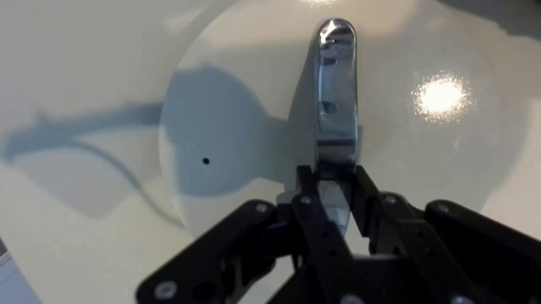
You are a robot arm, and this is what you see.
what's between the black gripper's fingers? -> a long shiny metal thing with a rounded end is between the gripper's fingers.
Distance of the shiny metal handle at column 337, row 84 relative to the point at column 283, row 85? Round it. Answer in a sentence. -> The distance of the point at column 283, row 85 from the shiny metal handle at column 337, row 84 is about 4 centimeters.
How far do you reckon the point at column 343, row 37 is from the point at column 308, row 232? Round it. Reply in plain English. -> Straight-line distance, the point at column 343, row 37 to the point at column 308, row 232: 11 centimeters.
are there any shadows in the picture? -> yes, there are
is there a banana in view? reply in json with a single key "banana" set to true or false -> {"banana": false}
